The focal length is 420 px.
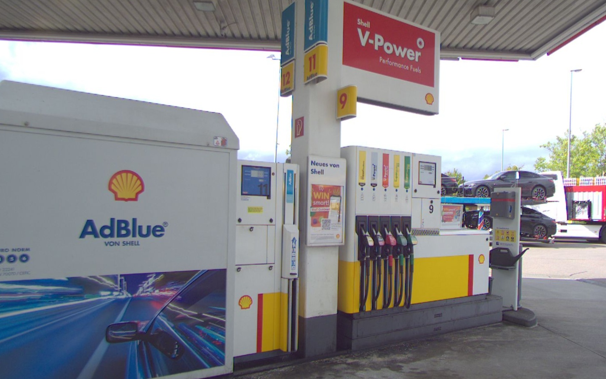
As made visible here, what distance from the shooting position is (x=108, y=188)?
317 centimetres

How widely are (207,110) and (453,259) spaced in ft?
11.4

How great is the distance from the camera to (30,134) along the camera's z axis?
295cm

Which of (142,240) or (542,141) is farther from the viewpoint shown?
(542,141)

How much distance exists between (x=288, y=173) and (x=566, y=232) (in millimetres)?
23996

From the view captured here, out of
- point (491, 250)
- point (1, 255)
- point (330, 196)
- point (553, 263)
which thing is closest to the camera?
point (1, 255)

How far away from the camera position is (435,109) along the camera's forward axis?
17.2 ft

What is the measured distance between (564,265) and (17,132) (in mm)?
13654

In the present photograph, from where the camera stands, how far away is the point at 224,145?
3.60 meters

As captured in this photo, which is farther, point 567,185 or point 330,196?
point 567,185

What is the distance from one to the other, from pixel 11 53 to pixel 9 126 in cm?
46

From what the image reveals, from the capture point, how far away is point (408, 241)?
4666 mm

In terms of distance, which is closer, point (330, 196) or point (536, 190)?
point (330, 196)

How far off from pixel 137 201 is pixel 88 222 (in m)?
0.35

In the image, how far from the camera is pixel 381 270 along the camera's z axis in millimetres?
4595

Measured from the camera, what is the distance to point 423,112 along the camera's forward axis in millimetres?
5297

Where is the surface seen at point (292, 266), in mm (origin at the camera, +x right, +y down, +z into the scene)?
(-106, 766, 4300)

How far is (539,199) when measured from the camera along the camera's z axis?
19.9 m

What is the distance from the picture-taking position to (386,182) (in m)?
4.66

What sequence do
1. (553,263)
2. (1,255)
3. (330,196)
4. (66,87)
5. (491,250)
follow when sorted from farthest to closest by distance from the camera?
1. (553,263)
2. (491,250)
3. (330,196)
4. (66,87)
5. (1,255)

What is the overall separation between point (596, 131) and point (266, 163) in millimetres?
69919

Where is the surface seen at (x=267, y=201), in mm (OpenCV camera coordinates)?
(-328, 107, 3982)

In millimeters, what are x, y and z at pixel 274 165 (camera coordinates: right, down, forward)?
(-270, -222, 4024)
